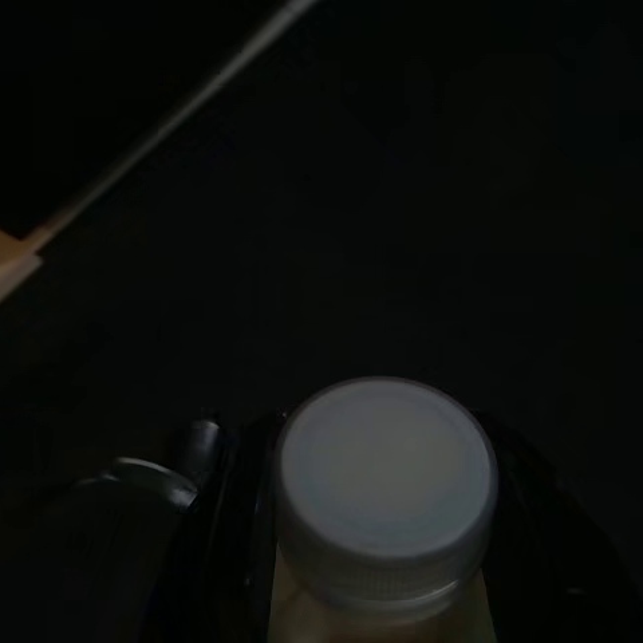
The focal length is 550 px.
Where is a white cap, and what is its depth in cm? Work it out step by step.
Pixel: (387, 465)
Opposite edges: (386, 379), (386, 612)
Span in pixels = 612 - 379 = 233 px
Physical span ≈ 3.4 cm
Depth = focal length * physical span / span in pixels = 550 * 3.4 / 233 = 8.0 cm
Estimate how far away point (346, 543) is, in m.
0.07
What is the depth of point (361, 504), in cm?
7.5
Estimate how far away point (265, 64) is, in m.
0.57
